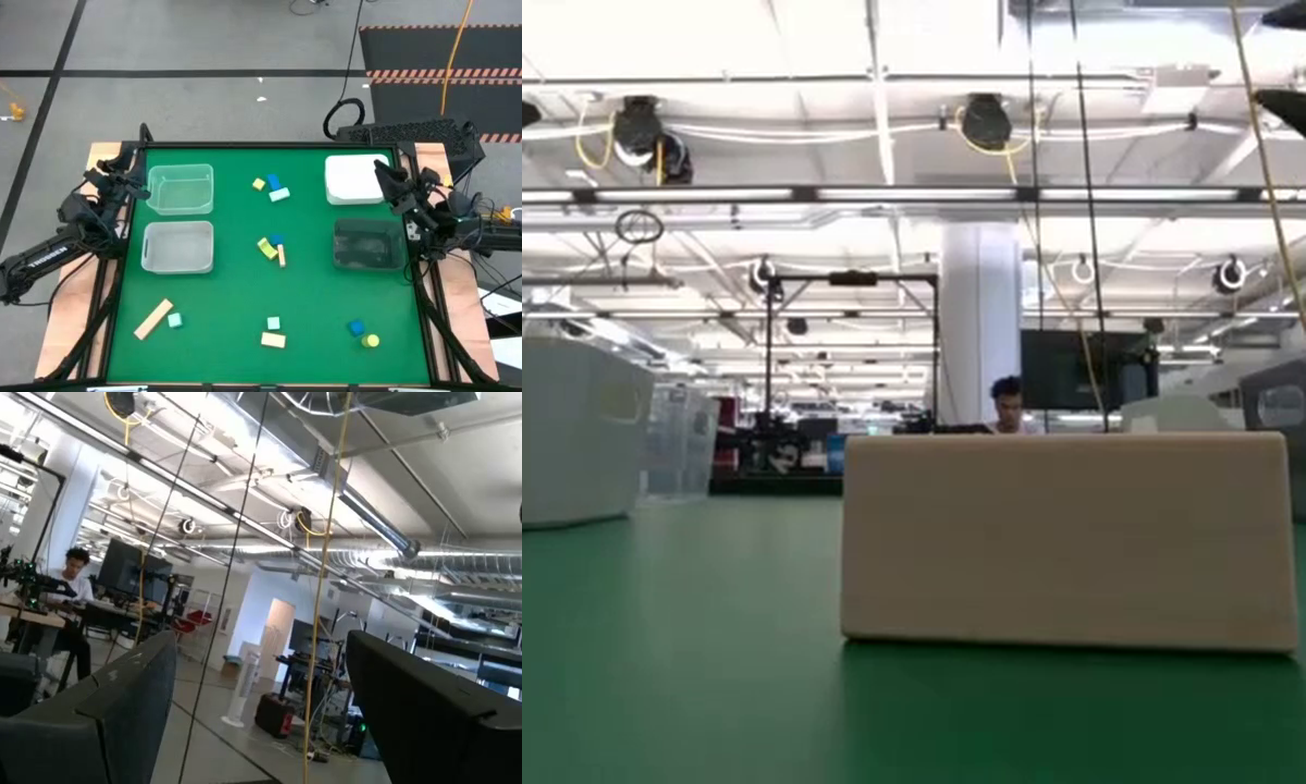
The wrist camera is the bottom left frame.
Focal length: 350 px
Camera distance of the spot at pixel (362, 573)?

About 5.27 m.

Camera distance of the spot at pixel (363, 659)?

About 0.10 m.

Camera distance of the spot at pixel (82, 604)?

About 2.69 m.

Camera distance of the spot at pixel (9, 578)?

About 2.17 m.

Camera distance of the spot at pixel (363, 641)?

About 0.10 m.

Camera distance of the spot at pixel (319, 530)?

About 4.84 m.

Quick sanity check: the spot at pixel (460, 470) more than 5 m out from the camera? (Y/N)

N.

